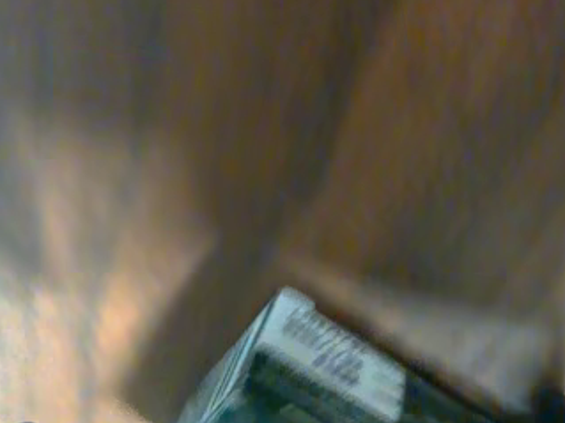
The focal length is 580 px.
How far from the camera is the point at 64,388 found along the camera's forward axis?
13.8 cm

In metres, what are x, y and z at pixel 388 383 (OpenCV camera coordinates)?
(0.017, 0.028, 0.093)

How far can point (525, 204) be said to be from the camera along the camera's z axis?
75 millimetres

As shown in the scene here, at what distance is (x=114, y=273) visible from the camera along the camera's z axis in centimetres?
10.7

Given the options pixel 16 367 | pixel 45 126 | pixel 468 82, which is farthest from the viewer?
pixel 16 367

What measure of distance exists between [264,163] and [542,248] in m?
0.040

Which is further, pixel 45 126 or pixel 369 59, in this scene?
pixel 45 126

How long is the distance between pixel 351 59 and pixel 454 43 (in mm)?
12

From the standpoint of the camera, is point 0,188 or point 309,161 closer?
point 309,161

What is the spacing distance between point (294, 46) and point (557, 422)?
0.069 meters

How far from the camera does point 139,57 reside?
0.080 metres

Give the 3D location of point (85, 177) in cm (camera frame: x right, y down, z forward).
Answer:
(-3.3, -0.6, 9.6)

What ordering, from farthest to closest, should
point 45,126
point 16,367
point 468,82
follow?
point 16,367
point 45,126
point 468,82

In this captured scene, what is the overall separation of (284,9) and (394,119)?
0.019 m

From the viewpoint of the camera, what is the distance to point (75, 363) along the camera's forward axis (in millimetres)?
130

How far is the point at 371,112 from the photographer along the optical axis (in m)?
0.075

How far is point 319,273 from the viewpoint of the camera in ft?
0.302

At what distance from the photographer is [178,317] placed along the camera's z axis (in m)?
0.109

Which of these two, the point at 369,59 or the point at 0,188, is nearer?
the point at 369,59

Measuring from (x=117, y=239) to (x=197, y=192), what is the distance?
0.070ft

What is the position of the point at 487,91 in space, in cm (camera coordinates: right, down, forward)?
(2.4, -1.4, 6.9)

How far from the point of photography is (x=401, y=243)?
8.4cm
